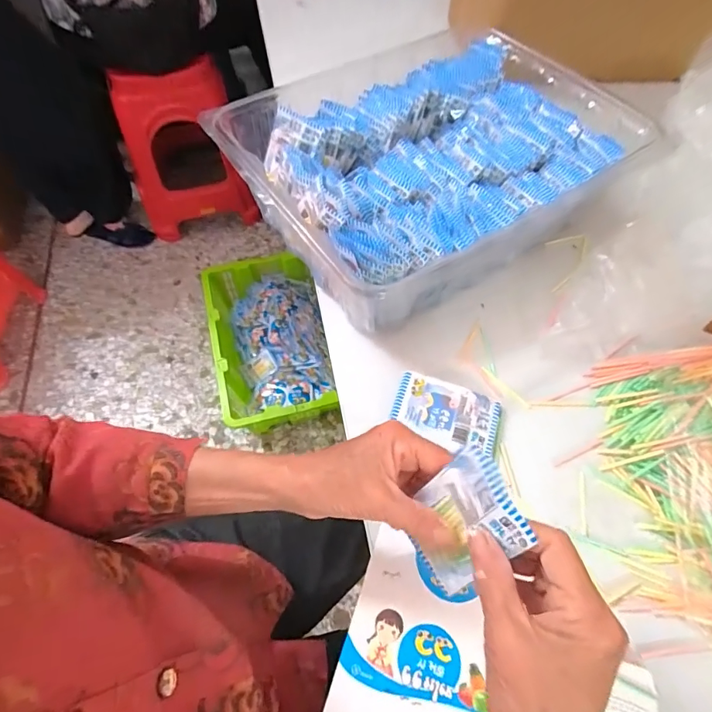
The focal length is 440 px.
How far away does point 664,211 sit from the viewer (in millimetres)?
557

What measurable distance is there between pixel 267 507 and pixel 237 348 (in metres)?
0.914

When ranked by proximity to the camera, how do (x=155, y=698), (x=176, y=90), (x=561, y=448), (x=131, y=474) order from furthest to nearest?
(x=176, y=90) > (x=561, y=448) > (x=131, y=474) > (x=155, y=698)

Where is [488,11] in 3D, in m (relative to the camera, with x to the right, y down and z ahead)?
(0.247, -0.642, 0.826)

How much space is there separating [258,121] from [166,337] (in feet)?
2.768

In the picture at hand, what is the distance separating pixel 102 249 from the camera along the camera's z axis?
138.1 cm

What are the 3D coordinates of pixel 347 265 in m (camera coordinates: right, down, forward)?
(-0.009, -0.087, 0.426)

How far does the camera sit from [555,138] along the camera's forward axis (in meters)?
0.572

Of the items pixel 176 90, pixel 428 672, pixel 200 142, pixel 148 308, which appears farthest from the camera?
pixel 148 308

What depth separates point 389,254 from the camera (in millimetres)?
443

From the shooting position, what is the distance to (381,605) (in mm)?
376

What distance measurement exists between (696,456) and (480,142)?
0.434 metres

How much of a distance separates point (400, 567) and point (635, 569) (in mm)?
208

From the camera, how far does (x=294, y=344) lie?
1153mm

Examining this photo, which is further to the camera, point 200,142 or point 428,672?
point 200,142

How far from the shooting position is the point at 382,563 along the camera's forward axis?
39.3 cm

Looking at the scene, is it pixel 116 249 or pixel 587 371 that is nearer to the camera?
pixel 587 371

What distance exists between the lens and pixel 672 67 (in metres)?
0.803

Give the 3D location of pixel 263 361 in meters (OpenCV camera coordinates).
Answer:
(-0.242, 0.015, 1.162)

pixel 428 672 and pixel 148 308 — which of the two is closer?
pixel 428 672

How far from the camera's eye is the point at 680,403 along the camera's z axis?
0.451 metres

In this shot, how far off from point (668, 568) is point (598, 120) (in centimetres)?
51.8

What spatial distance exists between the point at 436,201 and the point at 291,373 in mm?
703
